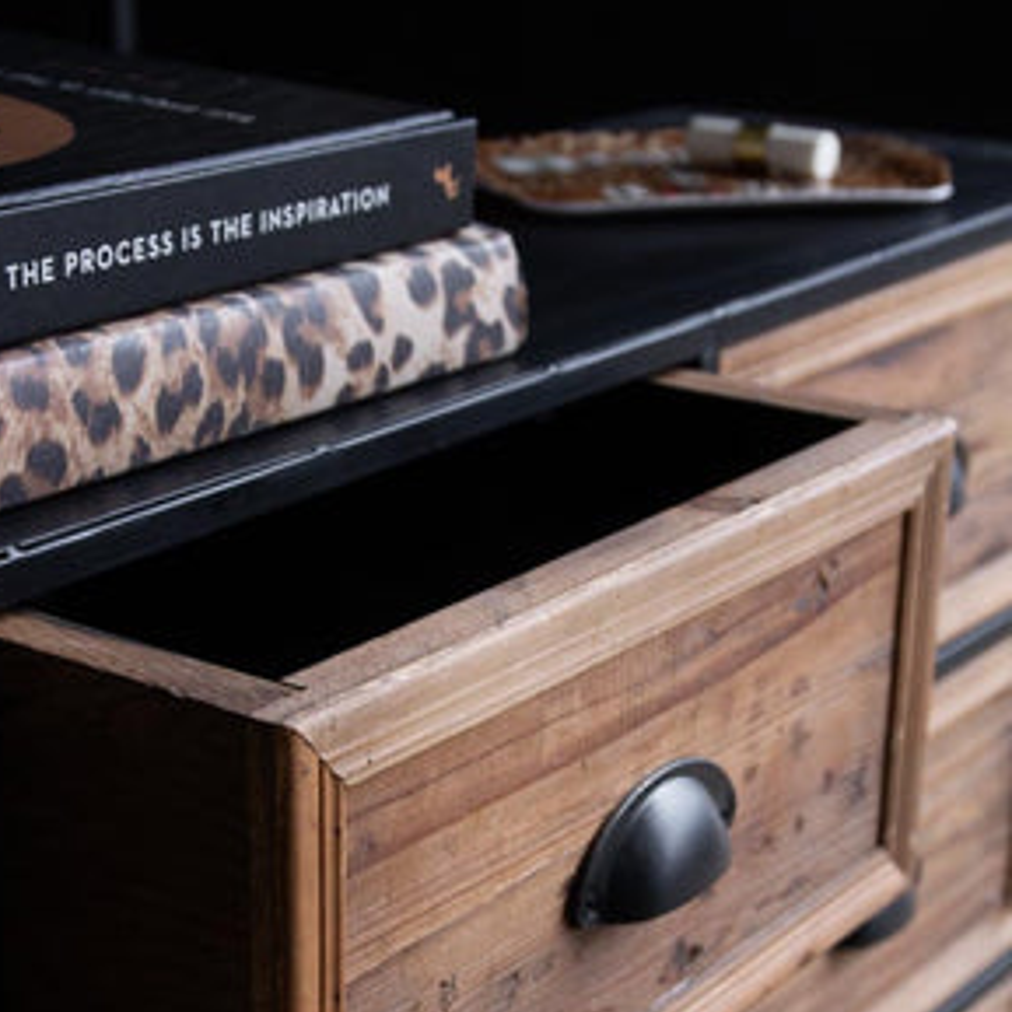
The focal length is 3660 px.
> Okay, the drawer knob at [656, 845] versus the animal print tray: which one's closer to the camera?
The drawer knob
